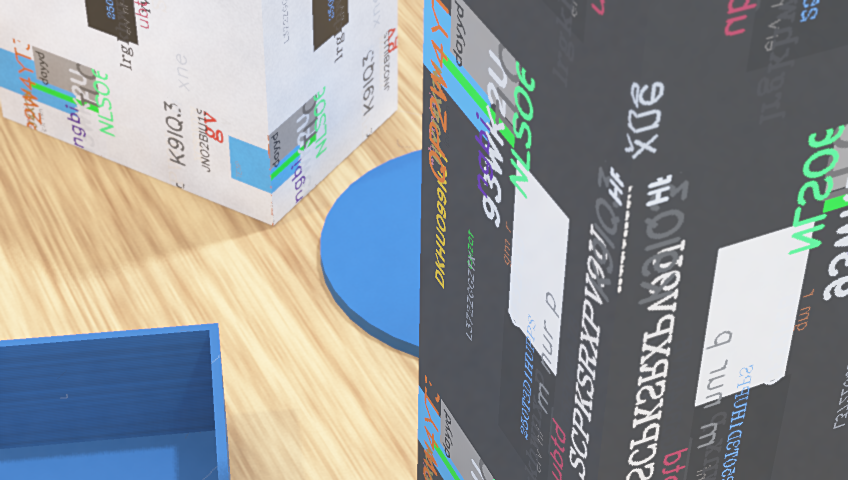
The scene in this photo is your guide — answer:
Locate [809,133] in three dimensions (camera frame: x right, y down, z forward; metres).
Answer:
(0.061, -0.017, 0.281)

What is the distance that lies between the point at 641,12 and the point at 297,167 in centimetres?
24.3

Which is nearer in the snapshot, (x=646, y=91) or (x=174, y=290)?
(x=646, y=91)

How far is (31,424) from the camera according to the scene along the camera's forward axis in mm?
414

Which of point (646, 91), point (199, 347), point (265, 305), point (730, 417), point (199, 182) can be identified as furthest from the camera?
point (199, 182)

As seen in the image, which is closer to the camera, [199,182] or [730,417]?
[730,417]

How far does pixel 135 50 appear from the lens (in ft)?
1.560

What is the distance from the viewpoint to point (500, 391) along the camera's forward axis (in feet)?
1.130

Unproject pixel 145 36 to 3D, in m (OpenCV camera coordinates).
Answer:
(-0.074, -0.054, 0.470)

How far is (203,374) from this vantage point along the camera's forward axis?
411mm

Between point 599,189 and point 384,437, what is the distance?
6.31 inches

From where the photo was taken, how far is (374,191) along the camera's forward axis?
0.493 metres

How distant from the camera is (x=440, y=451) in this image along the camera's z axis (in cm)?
38.8

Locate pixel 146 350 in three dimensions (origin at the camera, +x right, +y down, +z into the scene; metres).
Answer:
(-0.063, 0.025, 0.404)

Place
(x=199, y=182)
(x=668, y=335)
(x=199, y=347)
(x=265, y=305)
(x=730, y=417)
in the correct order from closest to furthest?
(x=668, y=335)
(x=730, y=417)
(x=199, y=347)
(x=265, y=305)
(x=199, y=182)

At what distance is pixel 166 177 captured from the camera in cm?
49.9

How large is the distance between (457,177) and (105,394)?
0.119 metres

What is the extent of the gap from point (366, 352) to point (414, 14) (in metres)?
0.159

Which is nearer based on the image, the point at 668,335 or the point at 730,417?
the point at 668,335

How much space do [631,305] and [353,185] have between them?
0.708ft

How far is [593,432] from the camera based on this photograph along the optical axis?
308mm

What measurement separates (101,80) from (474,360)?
0.182 m

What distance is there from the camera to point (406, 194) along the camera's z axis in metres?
0.492
